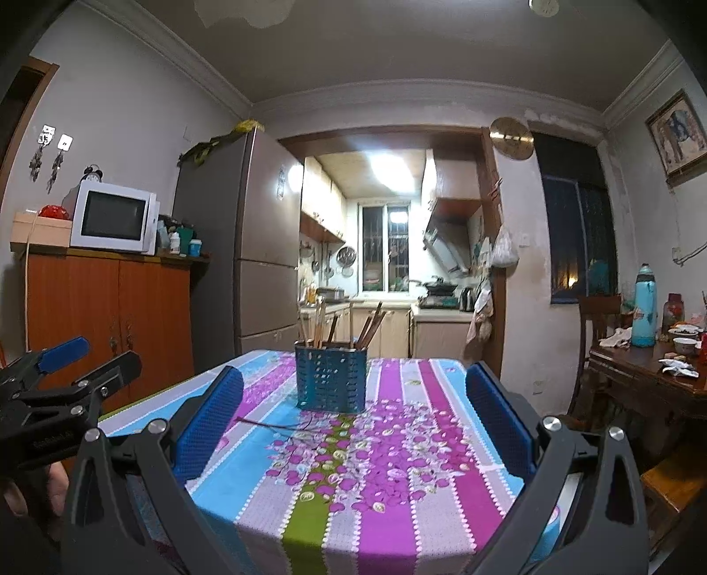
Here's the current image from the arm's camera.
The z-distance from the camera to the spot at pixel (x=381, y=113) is 166.5 cm.
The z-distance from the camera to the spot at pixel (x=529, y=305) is 148.6 cm.
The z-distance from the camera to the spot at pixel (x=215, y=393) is 8.8 cm.
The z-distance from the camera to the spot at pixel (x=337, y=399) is 51.4 cm.
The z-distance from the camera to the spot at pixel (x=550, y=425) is 6.2 cm.
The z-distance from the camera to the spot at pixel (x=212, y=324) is 117.7 cm.
